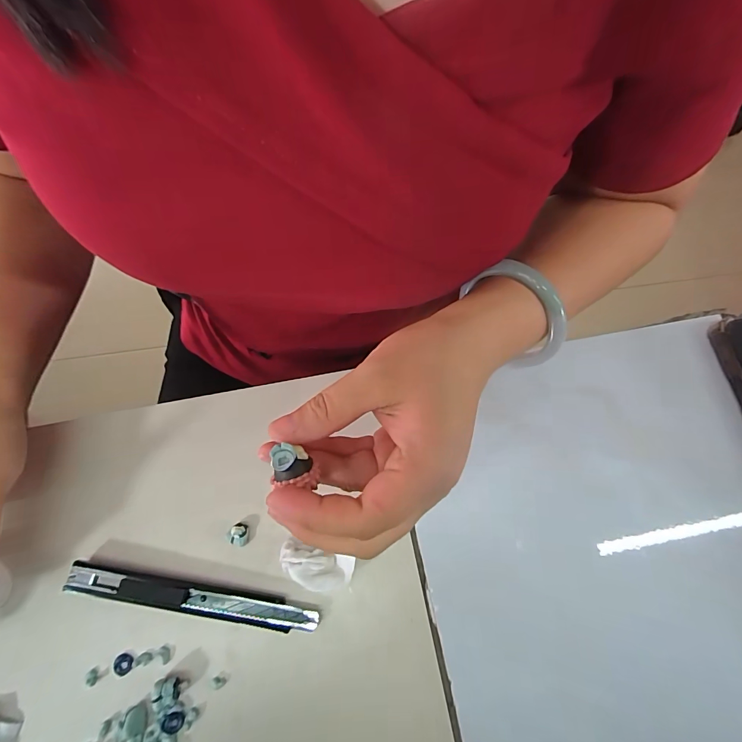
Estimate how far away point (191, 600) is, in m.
0.20
